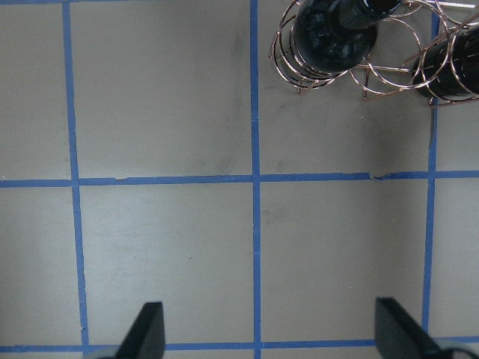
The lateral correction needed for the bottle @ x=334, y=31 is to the right.
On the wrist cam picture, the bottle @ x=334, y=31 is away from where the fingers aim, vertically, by 16.3 centimetres up.
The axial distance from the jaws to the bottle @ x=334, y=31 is 12.4 centimetres.
